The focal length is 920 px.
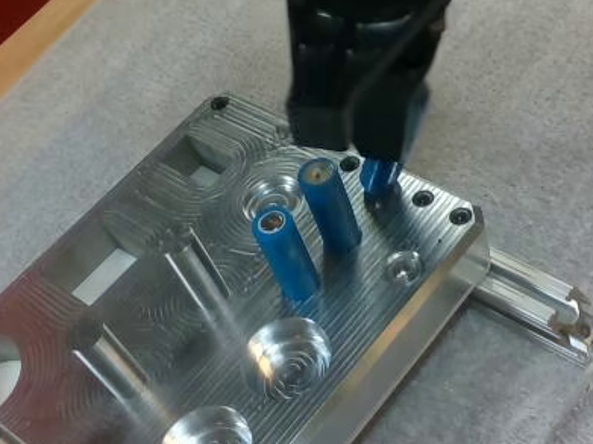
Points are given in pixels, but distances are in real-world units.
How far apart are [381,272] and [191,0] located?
346 millimetres

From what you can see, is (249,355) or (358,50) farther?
(249,355)

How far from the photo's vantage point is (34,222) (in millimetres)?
586

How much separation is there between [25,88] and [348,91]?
1.375ft

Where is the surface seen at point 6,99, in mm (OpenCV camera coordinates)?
(-201, -85, 673)

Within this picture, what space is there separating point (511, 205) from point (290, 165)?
0.399 ft

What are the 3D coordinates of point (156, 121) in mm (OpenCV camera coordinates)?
(-90, -64, 613)

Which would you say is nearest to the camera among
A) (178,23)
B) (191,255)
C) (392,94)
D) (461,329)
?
(392,94)

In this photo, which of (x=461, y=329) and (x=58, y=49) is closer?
(x=461, y=329)

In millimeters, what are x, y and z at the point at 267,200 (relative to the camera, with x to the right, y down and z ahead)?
(-14, -11, 463)

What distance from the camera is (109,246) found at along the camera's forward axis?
49.5 centimetres

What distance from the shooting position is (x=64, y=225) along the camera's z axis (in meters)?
0.576

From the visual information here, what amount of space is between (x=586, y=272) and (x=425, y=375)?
0.097 metres

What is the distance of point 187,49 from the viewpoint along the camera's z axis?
2.142 feet

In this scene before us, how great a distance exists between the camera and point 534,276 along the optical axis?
0.433 metres

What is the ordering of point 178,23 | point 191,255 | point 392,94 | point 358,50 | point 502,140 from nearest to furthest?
point 358,50, point 392,94, point 191,255, point 502,140, point 178,23

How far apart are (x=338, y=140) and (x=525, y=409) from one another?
176mm

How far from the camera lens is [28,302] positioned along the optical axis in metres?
0.464

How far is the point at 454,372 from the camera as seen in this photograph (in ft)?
1.437

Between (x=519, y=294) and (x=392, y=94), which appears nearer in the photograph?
(x=392, y=94)

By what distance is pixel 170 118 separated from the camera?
61.2 centimetres

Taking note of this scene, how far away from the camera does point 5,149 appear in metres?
0.638

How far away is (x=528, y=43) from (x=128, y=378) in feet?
1.051
